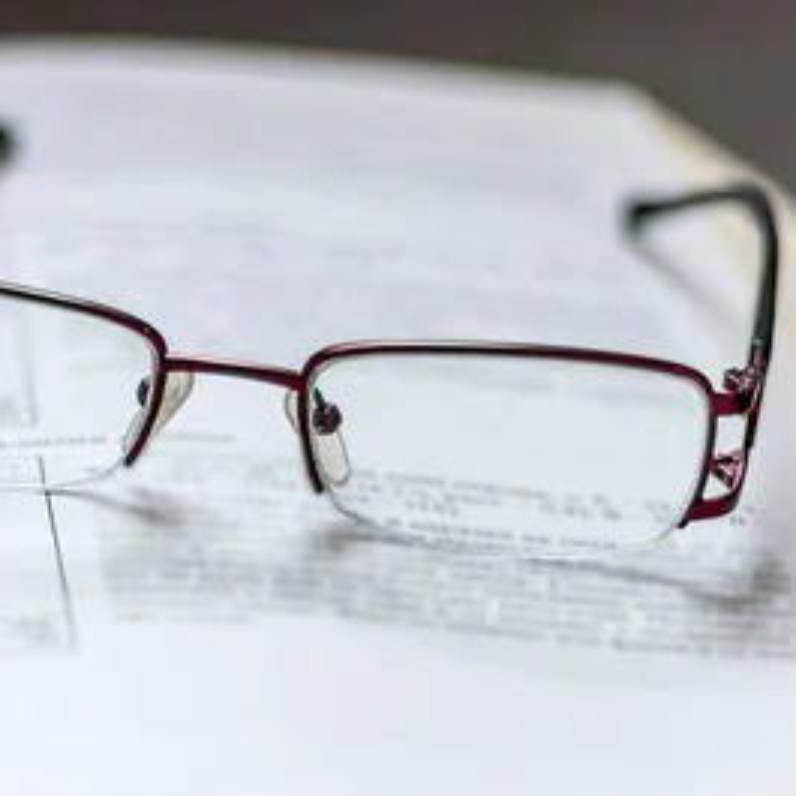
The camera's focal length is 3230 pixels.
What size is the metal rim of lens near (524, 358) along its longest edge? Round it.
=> 5 cm
